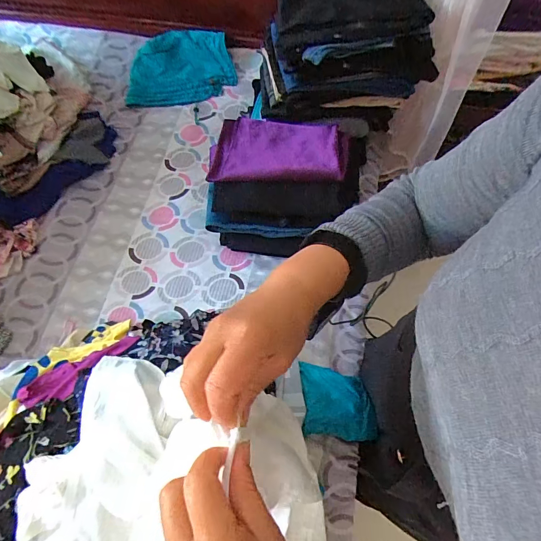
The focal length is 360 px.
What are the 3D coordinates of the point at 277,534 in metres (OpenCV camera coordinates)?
(0.004, 0.162, 0.218)

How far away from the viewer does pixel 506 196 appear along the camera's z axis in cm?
26.0

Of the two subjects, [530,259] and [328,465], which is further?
[328,465]

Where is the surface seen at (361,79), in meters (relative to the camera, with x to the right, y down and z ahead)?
(0.203, -0.426, 0.797)

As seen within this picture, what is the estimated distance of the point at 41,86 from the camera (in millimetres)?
1040

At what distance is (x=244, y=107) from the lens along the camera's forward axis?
3.769ft

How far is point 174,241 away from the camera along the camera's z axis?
954 millimetres

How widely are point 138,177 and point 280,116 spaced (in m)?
0.481

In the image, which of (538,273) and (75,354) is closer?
(538,273)

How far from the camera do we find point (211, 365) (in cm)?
23.6

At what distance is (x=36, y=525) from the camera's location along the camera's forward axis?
538 mm

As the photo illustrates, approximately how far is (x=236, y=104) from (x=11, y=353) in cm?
94.0

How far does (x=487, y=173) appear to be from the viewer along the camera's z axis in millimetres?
270

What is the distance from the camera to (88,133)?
3.665ft

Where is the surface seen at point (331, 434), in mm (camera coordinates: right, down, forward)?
(129, 345, 754)

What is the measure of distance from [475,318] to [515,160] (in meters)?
0.121

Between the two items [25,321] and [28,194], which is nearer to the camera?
[25,321]

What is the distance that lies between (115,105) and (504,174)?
1.265m

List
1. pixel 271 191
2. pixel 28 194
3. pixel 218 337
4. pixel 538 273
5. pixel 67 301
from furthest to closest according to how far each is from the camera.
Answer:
pixel 28 194 > pixel 67 301 > pixel 271 191 > pixel 218 337 > pixel 538 273

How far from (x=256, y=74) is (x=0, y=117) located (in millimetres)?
754

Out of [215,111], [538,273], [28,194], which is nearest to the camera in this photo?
[538,273]

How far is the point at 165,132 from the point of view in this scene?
1.126 metres

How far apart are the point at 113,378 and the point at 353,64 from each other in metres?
0.779
